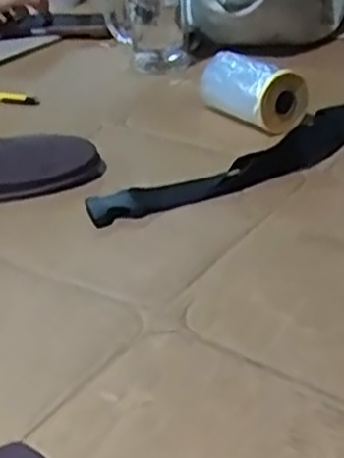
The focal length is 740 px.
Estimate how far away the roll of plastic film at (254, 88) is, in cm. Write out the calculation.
Edge pixels: (204, 68), (305, 114)
Real span ≈ 11.6 cm
Apparent span = sqrt((305 - 204)^2 + (114 - 68)^2) = 111 px
Depth = focal length * real span / apparent span = 740 * 11.6 / 111 = 77.3 cm
